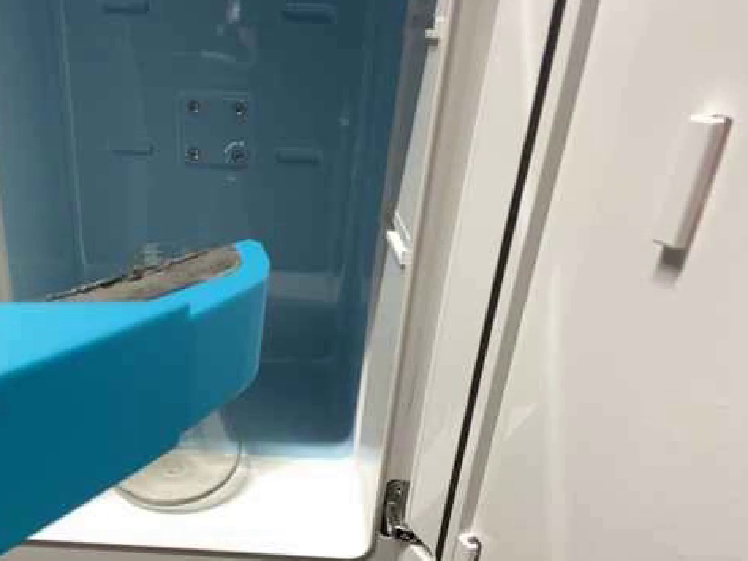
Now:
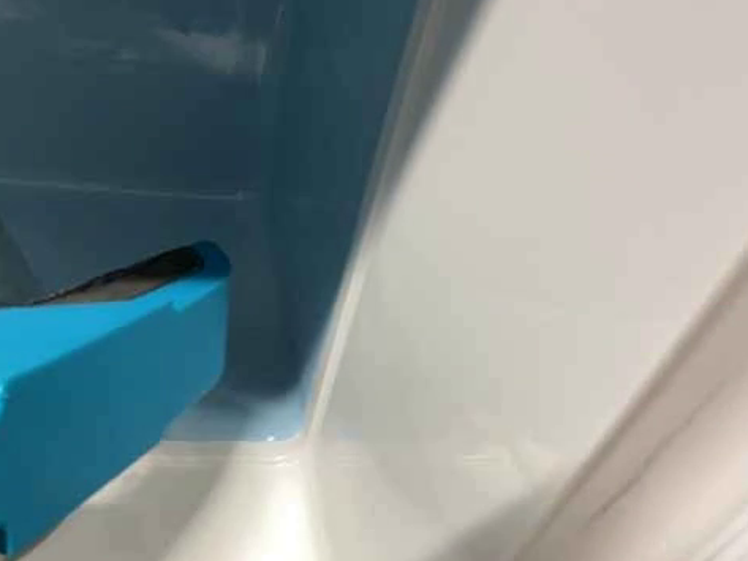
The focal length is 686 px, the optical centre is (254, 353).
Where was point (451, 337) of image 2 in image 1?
[380, 375]
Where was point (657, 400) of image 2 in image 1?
[401, 365]
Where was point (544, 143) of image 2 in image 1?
[388, 313]
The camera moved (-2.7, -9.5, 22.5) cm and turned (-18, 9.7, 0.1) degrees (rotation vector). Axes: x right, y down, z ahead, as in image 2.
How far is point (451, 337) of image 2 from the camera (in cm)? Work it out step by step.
In image 1: (380, 375)
Lens distortion: small
Without the rotation = (380, 375) rotated by (18, -9.7, -0.1) degrees = (264, 155)
Shift in x = 264 - 451 = -187 px
Pixels from centre = 264 - 254 = 10 px
Depth = (focal length * move right - pixels from centre * move ahead) / shift = (686 * (-2.7) - 10 * 22.5) / (-187) = (-1852.2 - 225) / (-187) = -2077.2 / (-187) = 11.1 cm
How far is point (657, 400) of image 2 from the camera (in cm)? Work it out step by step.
In image 1: (401, 365)
Lens distortion: small
Without the rotation = (401, 365) rotated by (18, -9.7, -0.1) degrees = (285, 145)
Shift in x = 285 - 657 = -372 px
Pixels from centre = 285 - 254 = 31 px
Depth = (focal length * move right - pixels from centre * move ahead) / shift = (686 * (-2.7) - 31 * 22.5) / (-372) = (-1852.2 - 697.5) / (-372) = -2549.7 / (-372) = 6.9 cm
